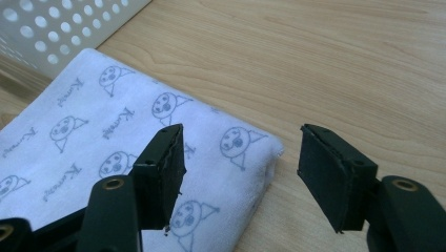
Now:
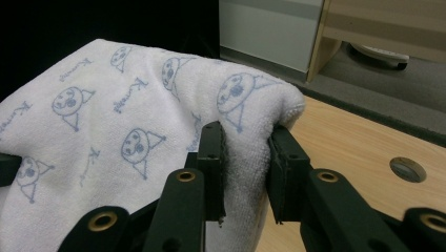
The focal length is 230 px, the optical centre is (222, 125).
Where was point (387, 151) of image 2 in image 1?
out of view
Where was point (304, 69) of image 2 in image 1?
out of view
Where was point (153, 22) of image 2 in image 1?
out of view
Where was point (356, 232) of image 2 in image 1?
on the gripper
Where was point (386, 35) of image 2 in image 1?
out of view
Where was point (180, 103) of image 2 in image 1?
out of view
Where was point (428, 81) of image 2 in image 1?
out of view
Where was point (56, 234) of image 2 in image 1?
out of view
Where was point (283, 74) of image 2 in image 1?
out of view
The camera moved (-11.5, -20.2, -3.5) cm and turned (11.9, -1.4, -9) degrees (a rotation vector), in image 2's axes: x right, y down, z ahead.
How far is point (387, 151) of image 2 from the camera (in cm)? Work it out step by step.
Match in image 1: out of view, so can't triangulate
Estimated depth ~ 39.4 cm
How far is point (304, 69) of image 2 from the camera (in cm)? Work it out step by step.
Match in image 1: out of view, so can't triangulate
Estimated depth ~ 146.7 cm
